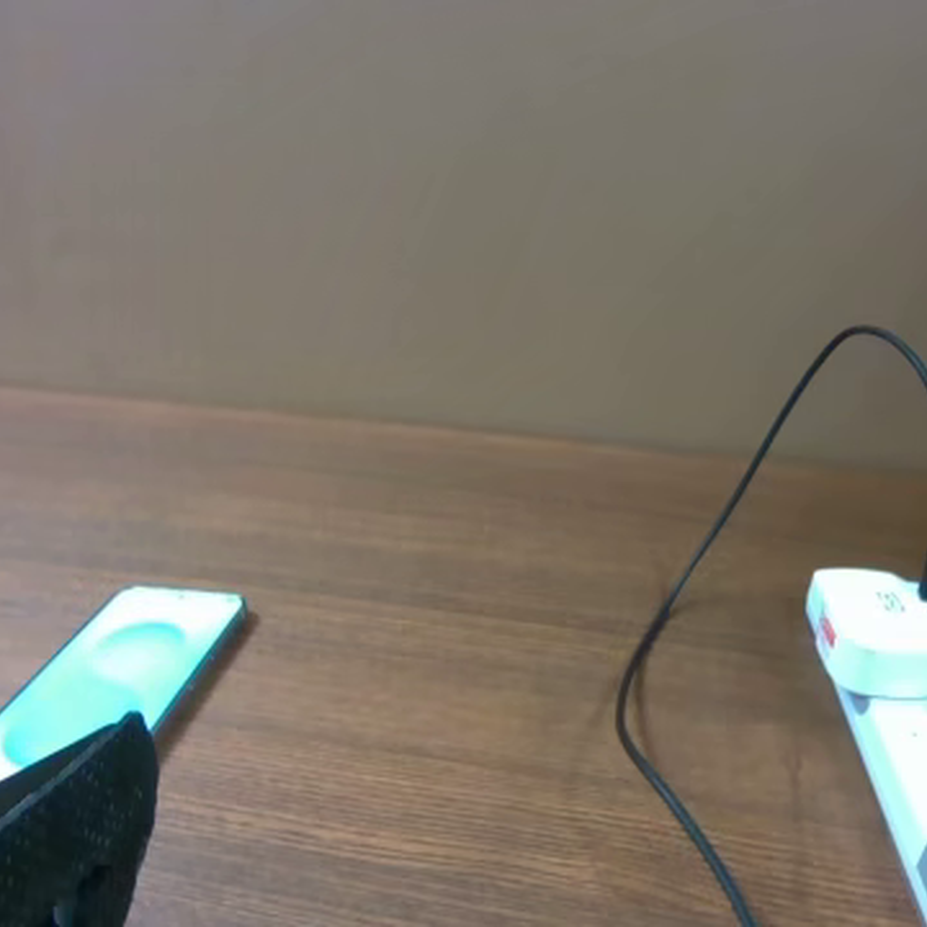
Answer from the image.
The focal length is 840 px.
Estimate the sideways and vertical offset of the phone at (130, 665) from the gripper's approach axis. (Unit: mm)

194 millimeters to the left / 168 millimeters down

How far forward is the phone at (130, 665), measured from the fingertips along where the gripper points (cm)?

23 centimeters

